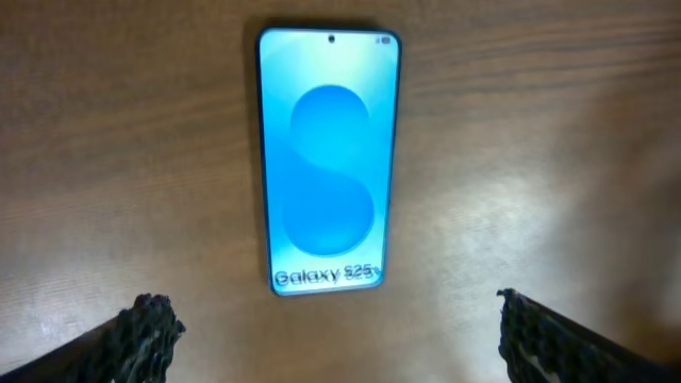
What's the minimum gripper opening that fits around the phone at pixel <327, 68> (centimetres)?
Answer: 7.3
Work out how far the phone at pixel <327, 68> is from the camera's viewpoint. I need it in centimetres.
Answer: 17.7
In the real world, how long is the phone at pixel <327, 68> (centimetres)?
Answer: 15.5
